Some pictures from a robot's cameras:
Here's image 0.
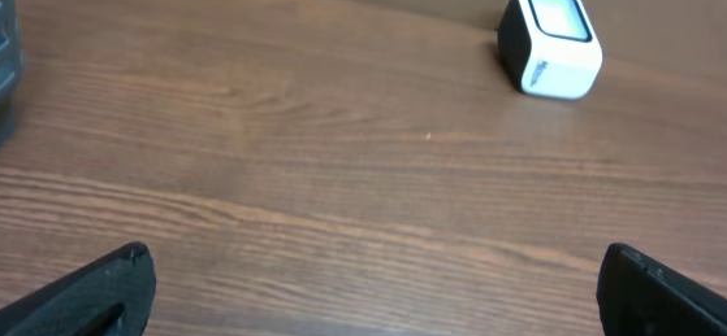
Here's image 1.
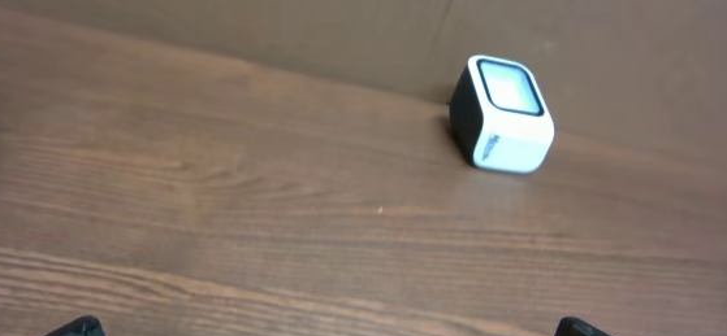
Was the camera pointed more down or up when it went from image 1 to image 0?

down

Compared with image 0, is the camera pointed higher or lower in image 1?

higher

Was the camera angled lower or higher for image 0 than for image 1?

lower

